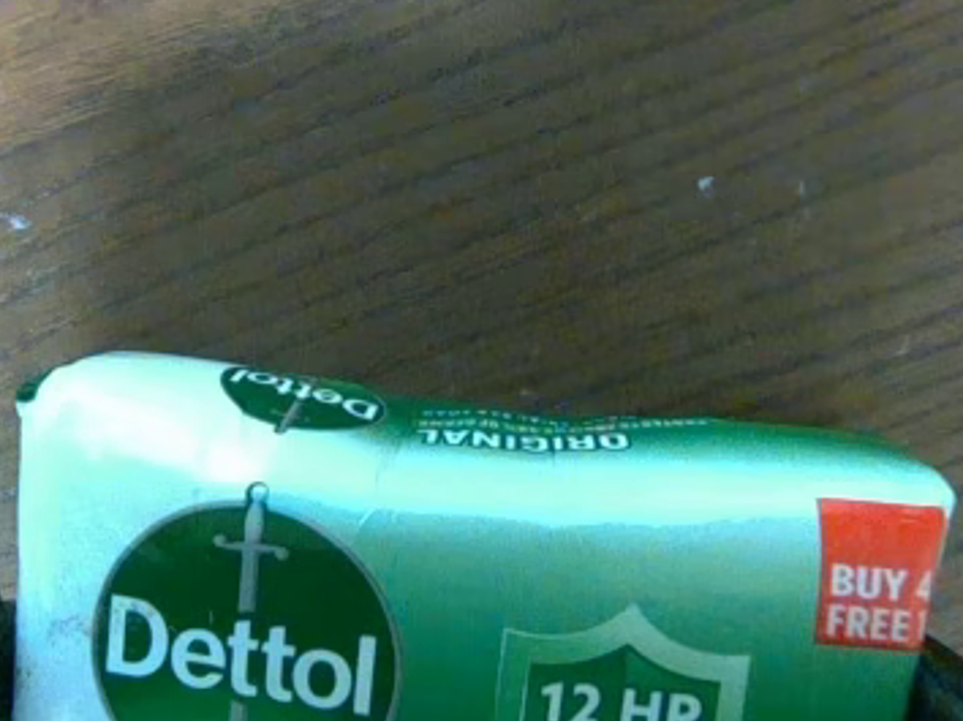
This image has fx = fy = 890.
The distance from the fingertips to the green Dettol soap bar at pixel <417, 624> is 2.7 cm.
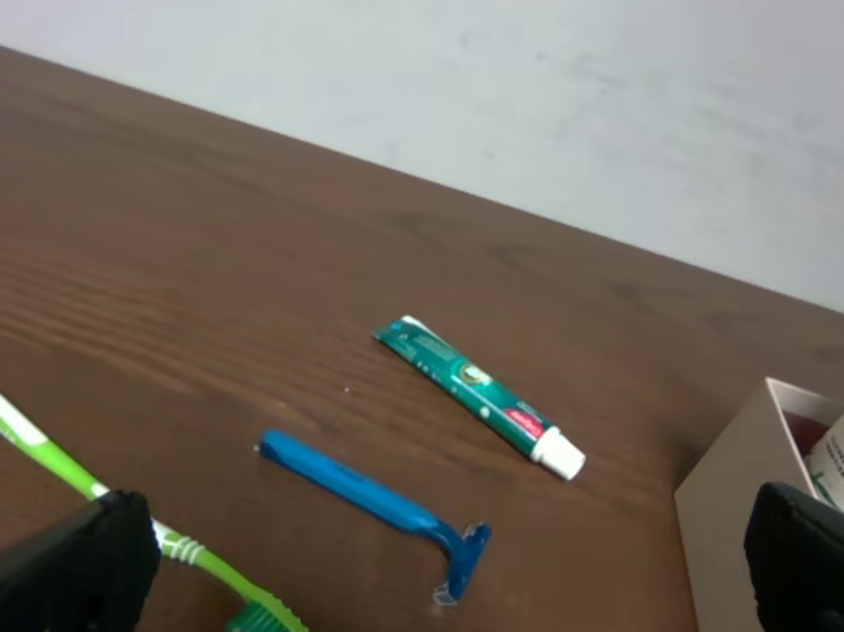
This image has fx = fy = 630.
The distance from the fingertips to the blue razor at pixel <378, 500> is 19.6 cm.
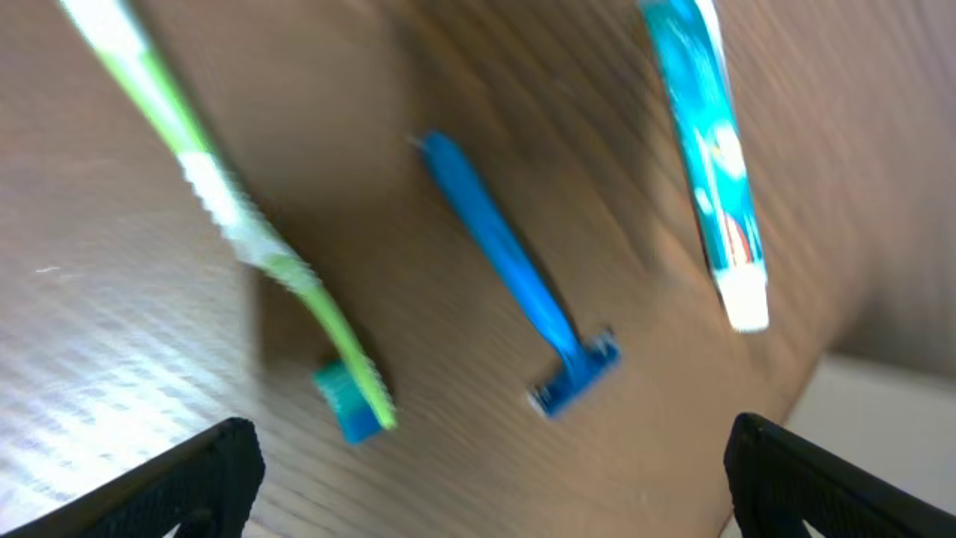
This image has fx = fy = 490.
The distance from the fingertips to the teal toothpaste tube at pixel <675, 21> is 18.8 cm.
